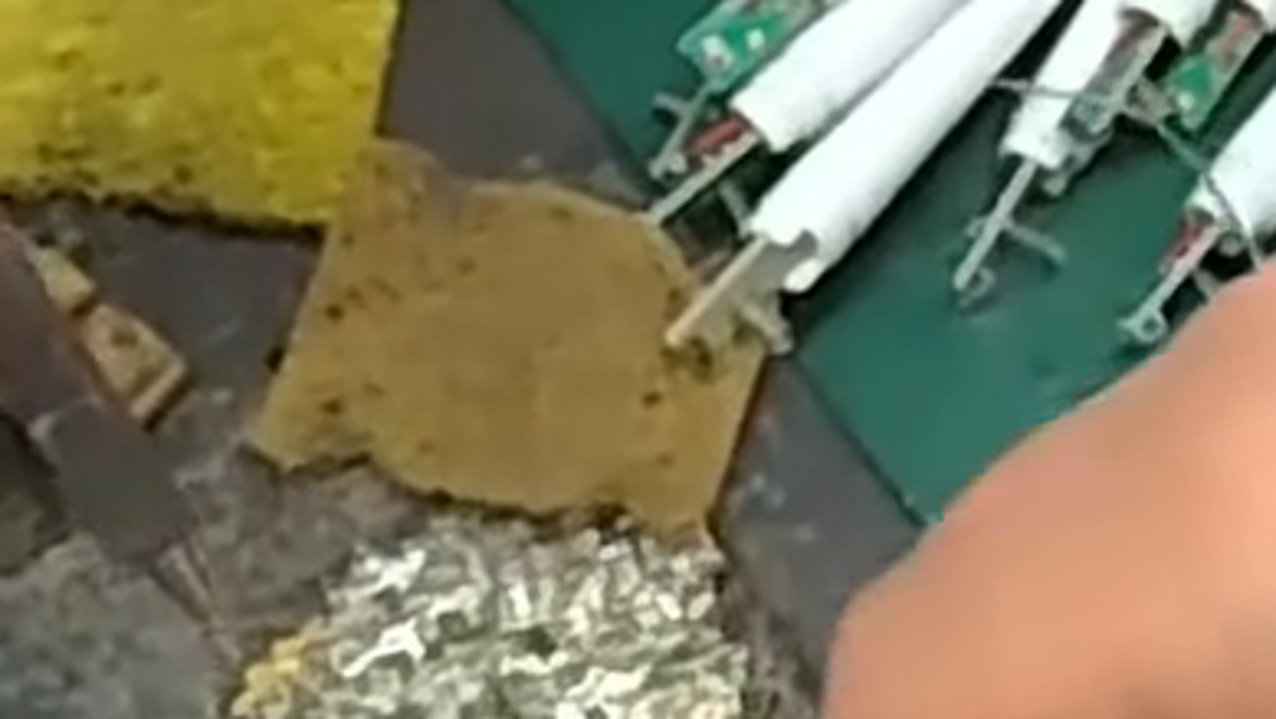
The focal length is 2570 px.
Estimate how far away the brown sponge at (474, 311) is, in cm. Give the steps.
Opposite edges: (302, 298), (747, 418)
Physical size ≈ 5.5 cm
Size in pixels = √((747 - 302)² + (418 - 298)²) = 461 px
Distance = focal length × physical size / size in pixels = 2570 × 5.5 / 461 = 30.7 cm
